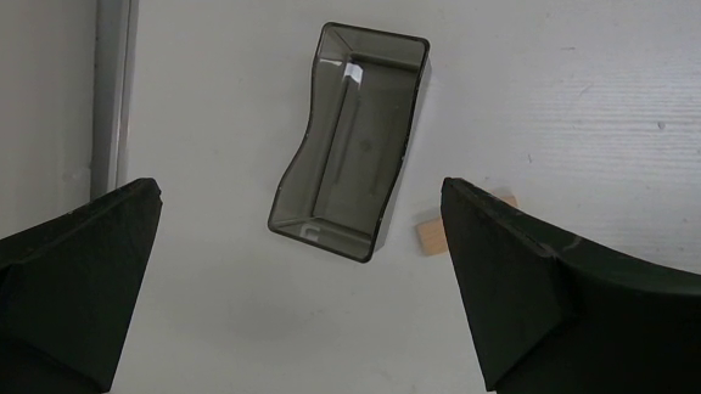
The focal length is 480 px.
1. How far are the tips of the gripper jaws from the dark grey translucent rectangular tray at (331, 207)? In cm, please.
Close to 25.4 cm.
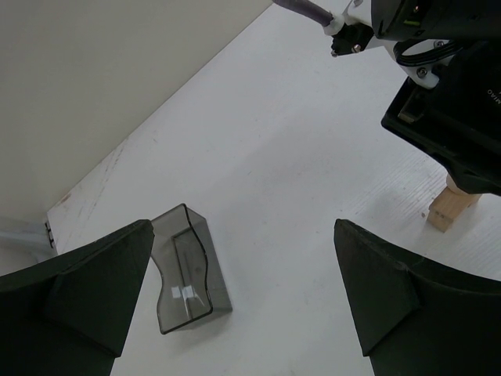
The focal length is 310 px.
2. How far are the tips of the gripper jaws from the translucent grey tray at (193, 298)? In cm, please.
Close to 34.5 cm.
